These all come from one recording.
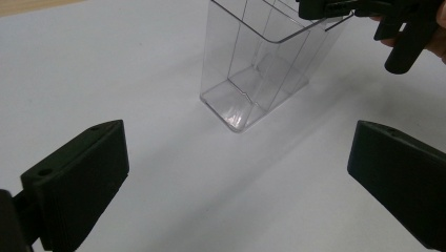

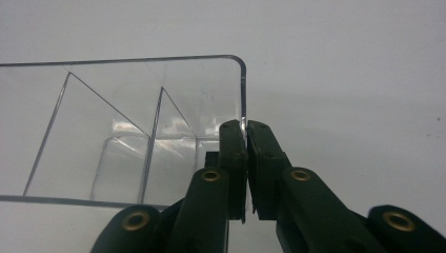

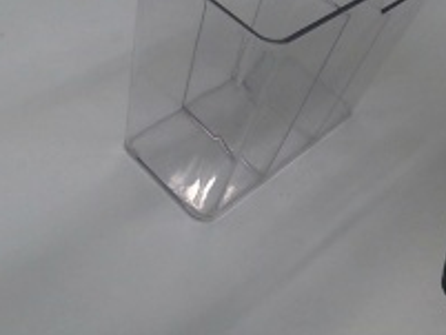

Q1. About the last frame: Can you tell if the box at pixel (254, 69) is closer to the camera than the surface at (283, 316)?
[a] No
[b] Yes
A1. b

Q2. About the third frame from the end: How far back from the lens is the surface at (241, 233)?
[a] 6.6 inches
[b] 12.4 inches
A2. a

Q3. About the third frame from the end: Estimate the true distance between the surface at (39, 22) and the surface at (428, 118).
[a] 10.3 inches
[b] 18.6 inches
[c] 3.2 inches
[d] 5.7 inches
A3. b

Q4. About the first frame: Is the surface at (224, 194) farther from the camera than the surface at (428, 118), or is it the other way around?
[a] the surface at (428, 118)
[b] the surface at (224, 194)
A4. a

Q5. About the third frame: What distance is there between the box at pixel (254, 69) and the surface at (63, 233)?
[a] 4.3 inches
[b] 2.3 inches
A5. a

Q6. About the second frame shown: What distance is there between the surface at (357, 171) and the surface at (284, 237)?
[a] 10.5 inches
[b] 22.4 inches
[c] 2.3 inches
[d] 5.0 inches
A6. d

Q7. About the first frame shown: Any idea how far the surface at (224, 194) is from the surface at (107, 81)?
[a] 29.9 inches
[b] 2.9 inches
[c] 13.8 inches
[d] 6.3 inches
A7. d

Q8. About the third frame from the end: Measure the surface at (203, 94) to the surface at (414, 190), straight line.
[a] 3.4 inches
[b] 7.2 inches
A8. b

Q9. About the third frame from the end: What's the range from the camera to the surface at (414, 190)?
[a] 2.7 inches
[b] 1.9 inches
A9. a

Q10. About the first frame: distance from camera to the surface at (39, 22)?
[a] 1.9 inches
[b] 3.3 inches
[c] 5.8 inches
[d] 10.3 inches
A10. d

